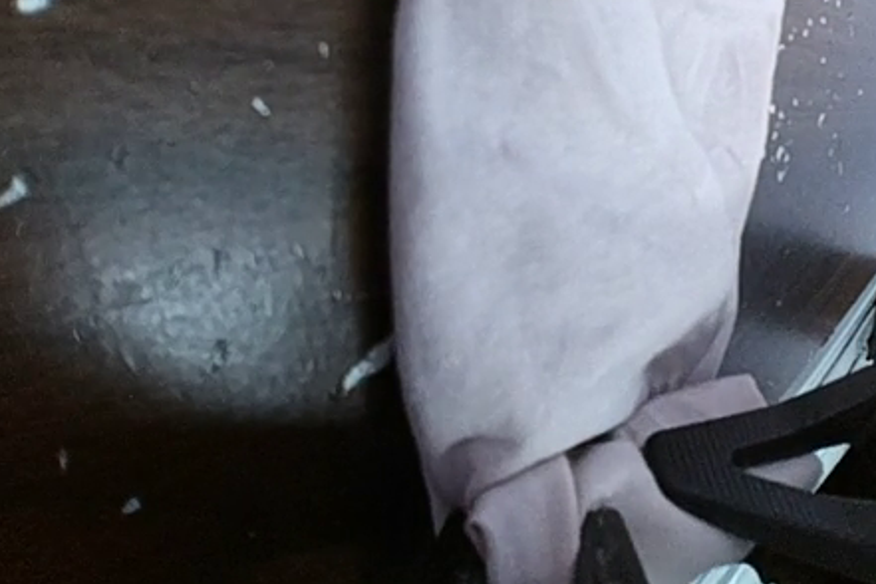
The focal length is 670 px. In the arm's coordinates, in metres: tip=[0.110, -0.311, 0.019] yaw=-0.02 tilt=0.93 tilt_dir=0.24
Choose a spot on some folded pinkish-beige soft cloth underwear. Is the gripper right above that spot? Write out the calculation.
Folded pinkish-beige soft cloth underwear: at (569, 140)
Where the gripper would land: (469, 504)
Gap right in the image ≈ 0.008 m
Gap up in the image ≈ 0.059 m
Image right, in the arm's axes = (cos(yaw), sin(yaw)) = (cos(-0.02), sin(-0.02)) = (1.000, -0.020)
Image up, in the arm's axes = (-sin(yaw), cos(yaw)) = (0.020, 1.000)
Move = gap right * image right + gap up * image up = 0.008 * (1.000, -0.020) + 0.059 * (0.020, 1.000) = (0.009, 0.059) m
Target = tip + move = (0.110, -0.311) + (0.009, 0.059) = (0.119, -0.252) m
Length of the move = sqrt(0.009^2 + 0.059^2) = 0.060 m
Lined up (within 0.02 m)? 0.060 >= 0.02, so no
